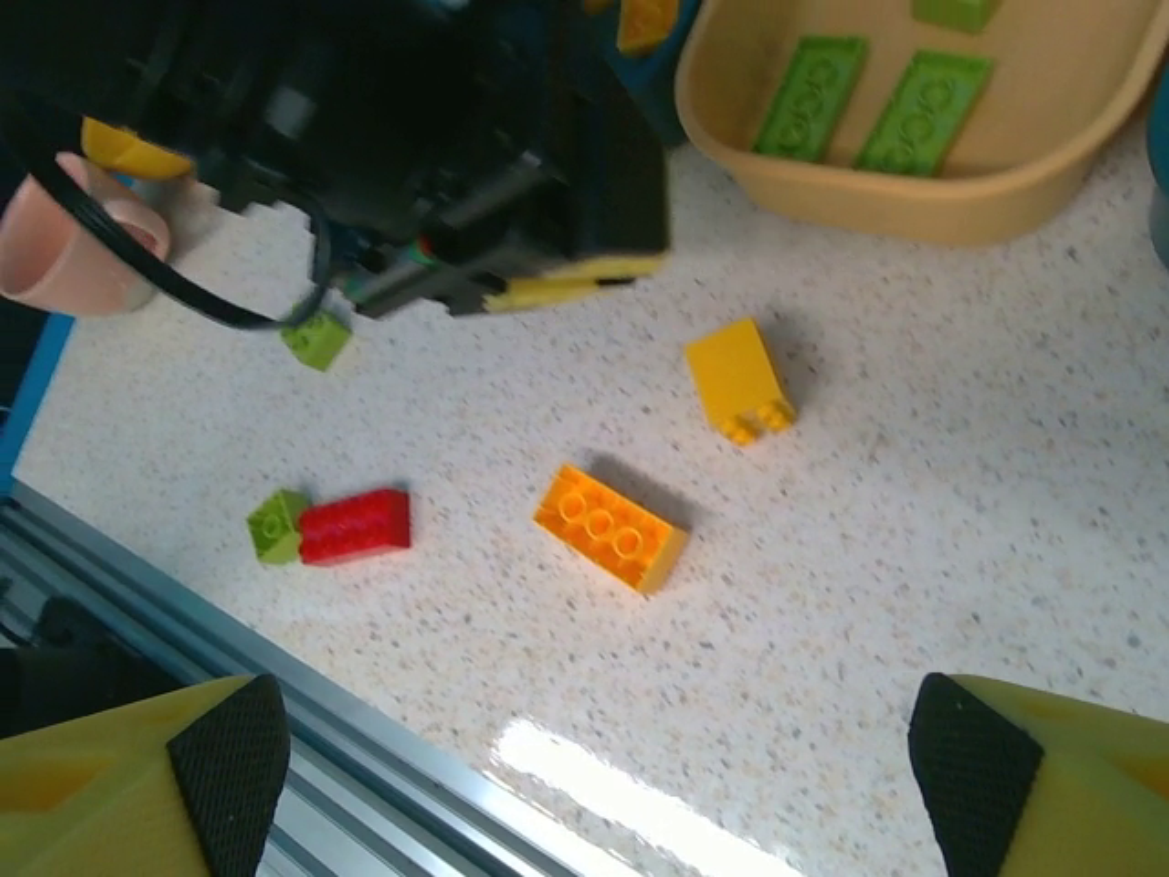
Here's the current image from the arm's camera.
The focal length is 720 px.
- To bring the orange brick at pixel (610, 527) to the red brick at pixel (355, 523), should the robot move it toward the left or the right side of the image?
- left
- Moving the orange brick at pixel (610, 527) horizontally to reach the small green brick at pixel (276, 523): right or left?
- left
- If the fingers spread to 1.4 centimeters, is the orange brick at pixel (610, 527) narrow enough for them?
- no
